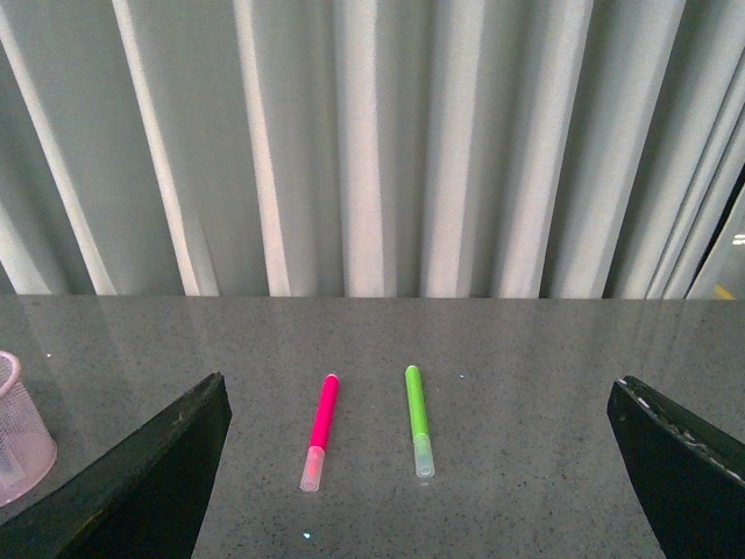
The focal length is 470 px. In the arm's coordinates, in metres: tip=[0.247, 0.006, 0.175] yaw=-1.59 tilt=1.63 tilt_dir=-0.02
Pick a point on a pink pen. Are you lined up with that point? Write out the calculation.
Pink pen: at (324, 414)
Spot straight below the gripper: below the image
Error right in the image ≈ -0.065 m
Error up in the image ≈ 0.268 m
Image right, in the arm's axes = (cos(yaw), sin(yaw)) = (cos(-1.59), sin(-1.59)) = (-0.019, -1.000)
Image up, in the arm's axes = (-sin(yaw), cos(yaw)) = (1.000, -0.019)
Move = error right × image right + error up × image up = -0.065 × (-0.019, -1.000) + 0.268 × (1.000, -0.019) = (0.269, 0.060) m
Goal = tip + move = (0.247, 0.006) + (0.269, 0.060) = (0.516, 0.066) m
Distance to move = √(0.269² + 0.060²) = 0.276 m
Lined up (within 0.02 m)? 0.276 ≥ 0.02, so no
